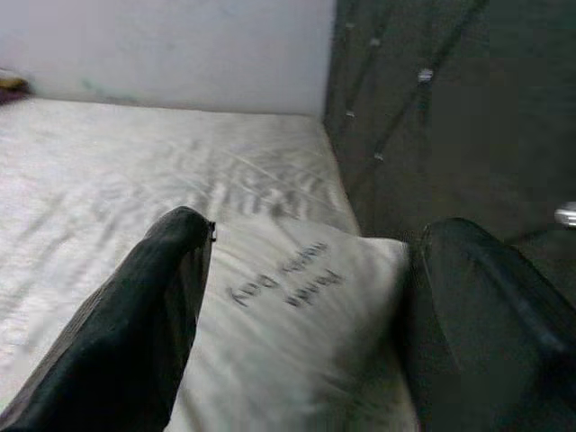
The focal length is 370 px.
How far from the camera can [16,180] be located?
2.832ft

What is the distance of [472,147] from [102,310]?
0.381m

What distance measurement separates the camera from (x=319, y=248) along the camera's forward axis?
0.483m

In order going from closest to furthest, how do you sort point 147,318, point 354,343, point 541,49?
point 147,318, point 541,49, point 354,343

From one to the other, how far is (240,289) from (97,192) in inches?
23.93

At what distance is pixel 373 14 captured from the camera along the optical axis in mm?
734

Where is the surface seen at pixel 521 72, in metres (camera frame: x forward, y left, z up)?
(0.304, -0.192, 0.115)

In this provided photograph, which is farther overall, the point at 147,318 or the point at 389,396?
the point at 389,396

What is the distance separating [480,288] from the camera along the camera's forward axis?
0.075 m

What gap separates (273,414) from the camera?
1.027 feet

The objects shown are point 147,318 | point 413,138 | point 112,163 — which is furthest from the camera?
point 112,163

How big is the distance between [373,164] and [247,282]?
0.382 m

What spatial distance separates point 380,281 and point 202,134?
0.848m

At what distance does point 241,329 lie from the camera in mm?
357

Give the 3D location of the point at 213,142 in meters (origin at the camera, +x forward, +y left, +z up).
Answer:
(1.106, 0.225, 0.208)

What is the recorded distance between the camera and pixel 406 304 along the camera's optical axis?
502 mm

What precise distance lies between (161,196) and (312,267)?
0.523 m

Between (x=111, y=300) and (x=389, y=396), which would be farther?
(x=389, y=396)

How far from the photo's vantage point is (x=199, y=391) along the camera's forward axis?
0.998 feet

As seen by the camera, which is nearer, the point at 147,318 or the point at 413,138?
the point at 147,318

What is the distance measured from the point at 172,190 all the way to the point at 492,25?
714 millimetres

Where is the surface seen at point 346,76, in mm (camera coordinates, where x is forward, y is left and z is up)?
(954, -148, 349)

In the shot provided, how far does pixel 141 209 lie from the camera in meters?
0.802
